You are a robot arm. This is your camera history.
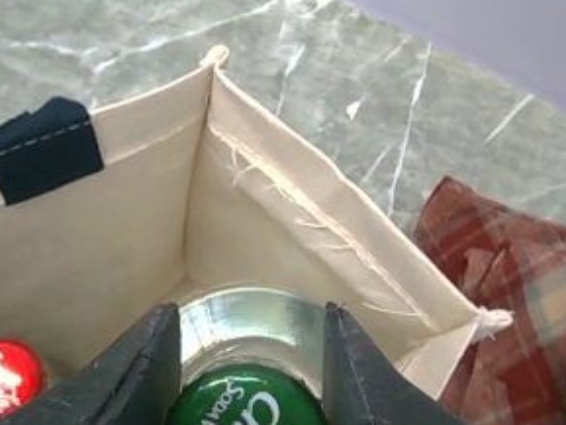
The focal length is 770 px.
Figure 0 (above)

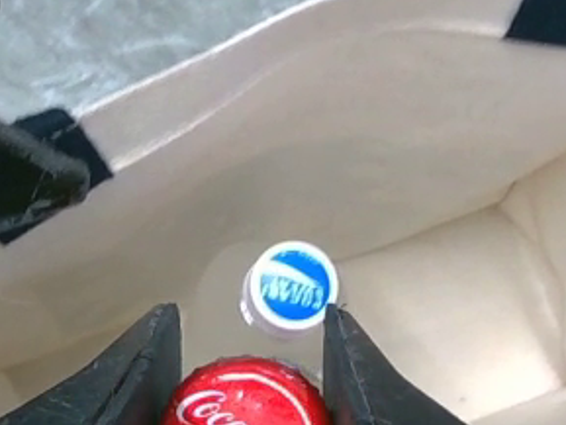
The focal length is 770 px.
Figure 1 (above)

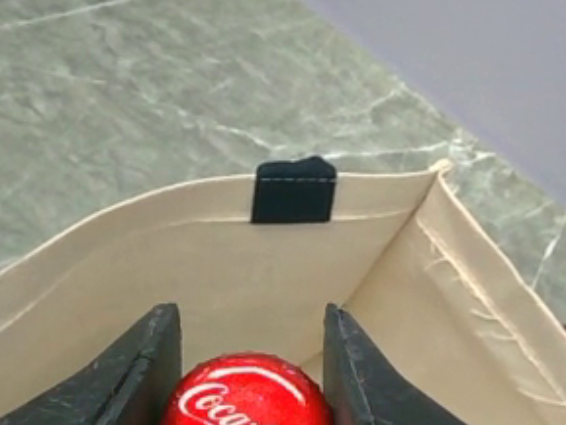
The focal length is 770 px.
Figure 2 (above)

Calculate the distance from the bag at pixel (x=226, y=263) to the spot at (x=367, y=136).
~35 cm
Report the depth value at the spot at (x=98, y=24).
Estimated at 70 cm.
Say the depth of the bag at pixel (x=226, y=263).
The bag at pixel (x=226, y=263) sits about 38 cm away.
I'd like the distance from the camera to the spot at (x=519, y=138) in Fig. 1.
About 33 cm.
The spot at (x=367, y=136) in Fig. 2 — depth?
Somewhere near 69 cm.
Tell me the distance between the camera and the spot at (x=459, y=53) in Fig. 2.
Around 68 cm.
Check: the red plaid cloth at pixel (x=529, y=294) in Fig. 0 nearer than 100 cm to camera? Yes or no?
Yes
